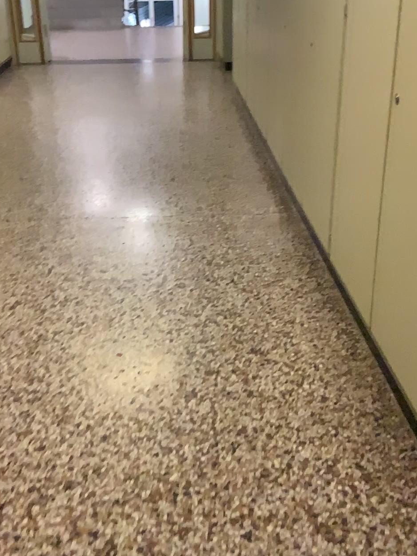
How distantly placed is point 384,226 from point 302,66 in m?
1.50

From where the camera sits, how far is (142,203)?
13.5ft

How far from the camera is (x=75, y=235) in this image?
3.69m

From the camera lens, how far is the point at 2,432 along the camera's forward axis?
2.23 meters

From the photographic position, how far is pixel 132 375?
2.52 meters

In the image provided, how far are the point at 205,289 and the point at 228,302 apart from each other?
16 centimetres

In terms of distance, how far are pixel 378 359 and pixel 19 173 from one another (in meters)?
3.00

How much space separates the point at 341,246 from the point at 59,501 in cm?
152

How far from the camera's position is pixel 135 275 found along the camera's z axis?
3.26 m

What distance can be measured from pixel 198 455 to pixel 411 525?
2.03 ft

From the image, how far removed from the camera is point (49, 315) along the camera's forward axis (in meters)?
2.92

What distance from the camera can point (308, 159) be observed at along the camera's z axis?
3.38 meters

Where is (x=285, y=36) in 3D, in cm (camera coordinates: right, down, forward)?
(43, -134, 388)

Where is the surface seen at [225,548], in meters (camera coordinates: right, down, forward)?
(0.04, 0.68, 1.80)

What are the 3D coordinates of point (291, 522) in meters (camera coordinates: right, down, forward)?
(0.22, 0.64, 1.88)

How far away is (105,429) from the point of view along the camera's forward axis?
7.37 feet

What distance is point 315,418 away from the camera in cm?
228
